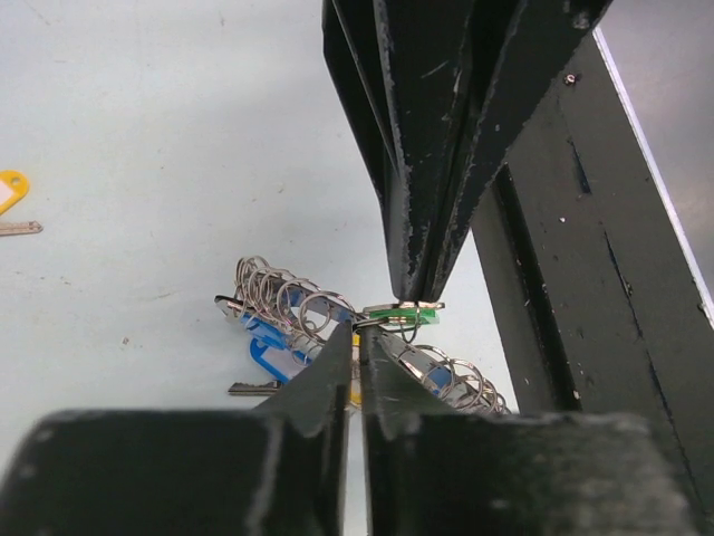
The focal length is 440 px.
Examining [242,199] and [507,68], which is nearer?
[507,68]

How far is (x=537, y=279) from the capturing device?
0.325 metres

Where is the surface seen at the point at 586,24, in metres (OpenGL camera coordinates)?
(0.038, 0.041, -0.072)

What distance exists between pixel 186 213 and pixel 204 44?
0.492 ft

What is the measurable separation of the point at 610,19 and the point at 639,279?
0.818 feet

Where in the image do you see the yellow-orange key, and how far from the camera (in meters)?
(9,193), 0.301 meters

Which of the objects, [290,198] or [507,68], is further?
[290,198]

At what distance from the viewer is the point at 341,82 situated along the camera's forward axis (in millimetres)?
122

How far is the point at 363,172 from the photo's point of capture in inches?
13.13

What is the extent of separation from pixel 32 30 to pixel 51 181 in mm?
135

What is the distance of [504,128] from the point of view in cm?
8.5

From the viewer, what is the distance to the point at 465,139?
88 mm

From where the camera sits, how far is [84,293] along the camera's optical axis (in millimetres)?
290

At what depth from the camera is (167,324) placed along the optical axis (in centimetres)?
28.9

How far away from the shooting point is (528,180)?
0.344 m

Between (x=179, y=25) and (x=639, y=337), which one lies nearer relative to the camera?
(x=639, y=337)

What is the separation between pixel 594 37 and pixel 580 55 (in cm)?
2.9

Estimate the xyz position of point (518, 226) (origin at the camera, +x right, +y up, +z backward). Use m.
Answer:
(0.122, 0.035, -0.338)

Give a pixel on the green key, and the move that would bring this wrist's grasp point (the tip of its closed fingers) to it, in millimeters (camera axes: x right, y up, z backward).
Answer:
(409, 314), offset (17, 4, 15)
